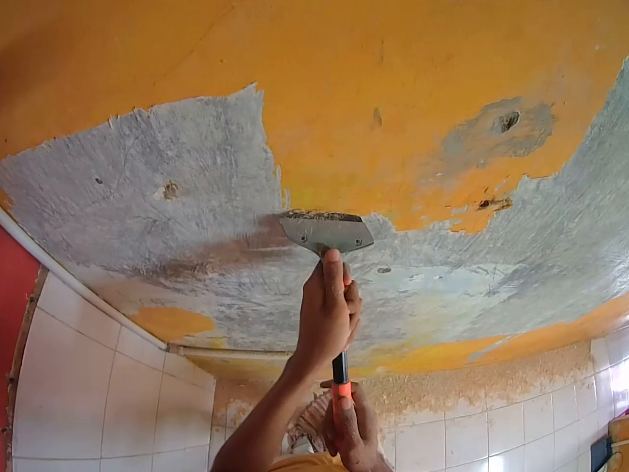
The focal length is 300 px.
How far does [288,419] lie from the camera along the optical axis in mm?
316

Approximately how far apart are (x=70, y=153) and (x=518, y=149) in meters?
0.466

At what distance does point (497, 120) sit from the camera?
0.717 ft

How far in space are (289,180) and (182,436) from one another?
121.8cm

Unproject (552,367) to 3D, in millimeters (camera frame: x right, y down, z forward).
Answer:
(1687, 866, 1426)

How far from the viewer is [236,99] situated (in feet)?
0.701

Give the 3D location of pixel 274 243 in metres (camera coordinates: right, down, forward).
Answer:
(-0.053, 0.009, 0.389)

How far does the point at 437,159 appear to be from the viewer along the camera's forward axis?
26.3 centimetres

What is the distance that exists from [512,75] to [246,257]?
1.282 feet

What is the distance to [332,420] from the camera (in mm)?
340

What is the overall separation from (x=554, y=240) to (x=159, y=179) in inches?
22.64

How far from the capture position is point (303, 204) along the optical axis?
327 mm

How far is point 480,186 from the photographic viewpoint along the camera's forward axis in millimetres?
292

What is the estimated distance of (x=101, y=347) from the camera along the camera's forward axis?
1.877 ft

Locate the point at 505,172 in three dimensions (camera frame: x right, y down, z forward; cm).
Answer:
(20.7, -7.2, 27.0)

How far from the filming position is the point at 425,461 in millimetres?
1173

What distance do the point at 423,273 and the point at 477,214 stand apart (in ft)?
0.528

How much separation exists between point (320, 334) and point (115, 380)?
66.1cm
